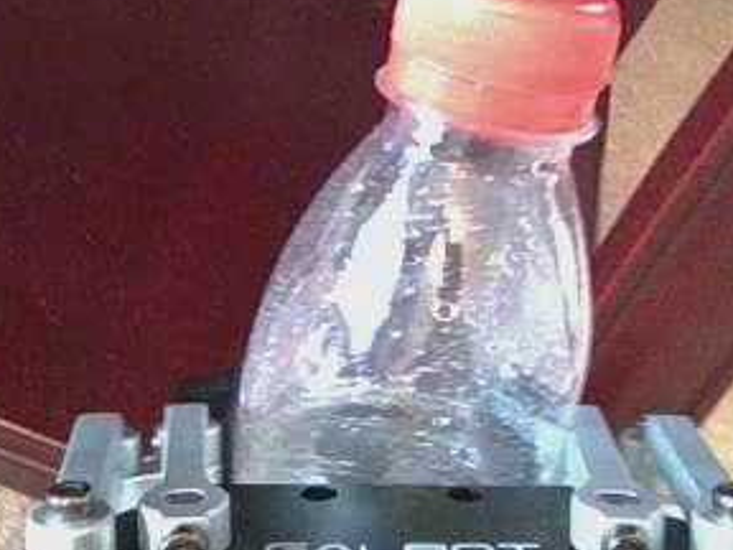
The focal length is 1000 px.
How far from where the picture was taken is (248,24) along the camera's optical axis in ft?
2.443

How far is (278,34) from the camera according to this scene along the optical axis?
74.8cm

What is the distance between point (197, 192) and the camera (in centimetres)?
64.4

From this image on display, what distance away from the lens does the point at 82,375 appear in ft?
1.807

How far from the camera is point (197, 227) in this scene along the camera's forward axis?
628 millimetres

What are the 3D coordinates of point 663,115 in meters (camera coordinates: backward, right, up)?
(-0.948, 0.281, 0.152)

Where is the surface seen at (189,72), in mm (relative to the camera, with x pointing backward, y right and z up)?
(-700, -126, 145)

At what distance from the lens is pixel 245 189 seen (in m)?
0.658

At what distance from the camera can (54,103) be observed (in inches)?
25.51

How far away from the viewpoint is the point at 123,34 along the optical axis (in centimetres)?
70.0

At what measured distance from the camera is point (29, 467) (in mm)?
547
